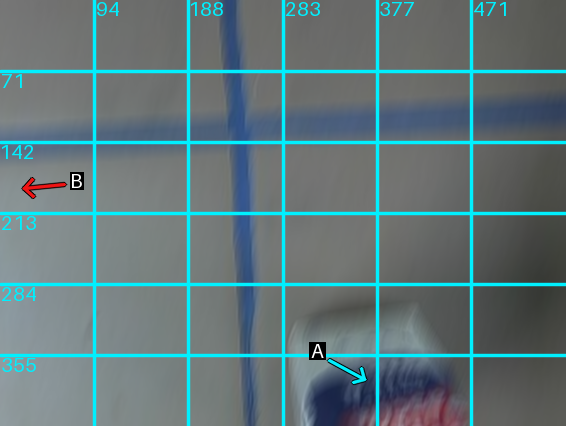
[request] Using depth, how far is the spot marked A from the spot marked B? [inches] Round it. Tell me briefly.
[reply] Around 9 inches.
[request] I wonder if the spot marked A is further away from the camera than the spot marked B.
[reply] nope
